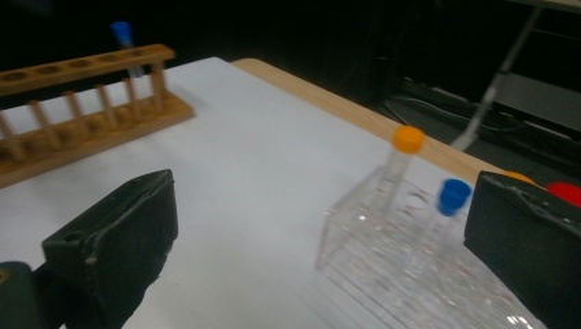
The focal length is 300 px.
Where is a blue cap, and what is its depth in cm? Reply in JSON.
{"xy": [454, 192], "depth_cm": 17.0}
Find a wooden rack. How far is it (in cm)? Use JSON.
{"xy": [39, 150], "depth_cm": 32.0}
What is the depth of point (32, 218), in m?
0.271
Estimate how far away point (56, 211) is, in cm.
27.8
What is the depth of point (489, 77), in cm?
181.4
